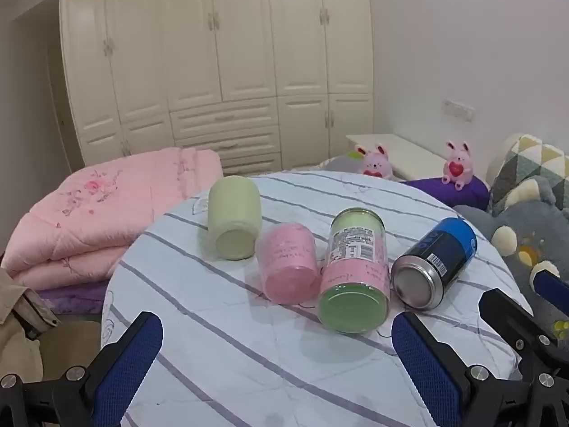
Q1. How far does the pink cup at (285,249) extend at its longest, in centimeters?
A1. 9

Q2. Before the grasp: does the pink cup at (285,249) fit within a 2.7 cm grip aperture?
A2. no

Q3. Of the two, the pink cup at (285,249) and the pink quilt at (72,239), which is closest to the camera?
A3. pink cup

Q4. Give me the range from the camera to the blue-and-black can at (425,271). I need it in centimeters.
A4. 23

